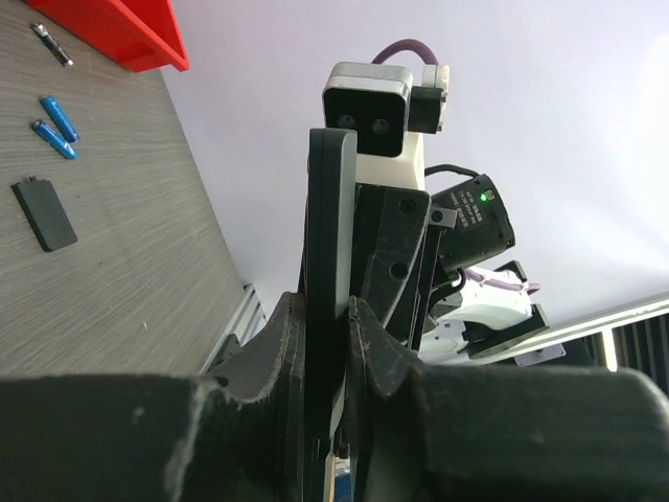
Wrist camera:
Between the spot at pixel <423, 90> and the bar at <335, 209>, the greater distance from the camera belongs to the spot at pixel <423, 90>.
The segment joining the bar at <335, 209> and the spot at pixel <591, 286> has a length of 0.915 m.
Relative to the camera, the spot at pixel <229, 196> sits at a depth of 0.781 m.
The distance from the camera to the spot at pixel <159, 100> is 0.647 m.
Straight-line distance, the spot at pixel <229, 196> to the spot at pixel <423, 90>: 0.635 m.
